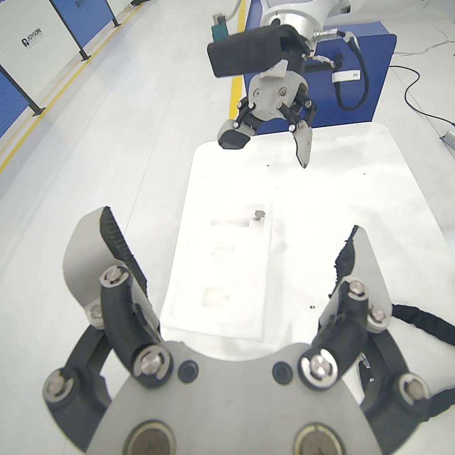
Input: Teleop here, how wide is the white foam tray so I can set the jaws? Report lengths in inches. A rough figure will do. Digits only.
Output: 7
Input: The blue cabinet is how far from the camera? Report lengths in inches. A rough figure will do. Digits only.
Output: 24
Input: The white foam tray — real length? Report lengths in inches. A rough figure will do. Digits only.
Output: 11
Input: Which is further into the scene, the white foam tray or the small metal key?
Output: small metal key
